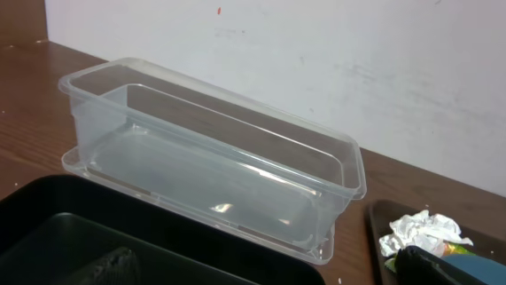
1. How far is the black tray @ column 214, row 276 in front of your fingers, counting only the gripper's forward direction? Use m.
0.123
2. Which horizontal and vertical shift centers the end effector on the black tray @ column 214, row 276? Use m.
0.048 to the left / 0.144 down
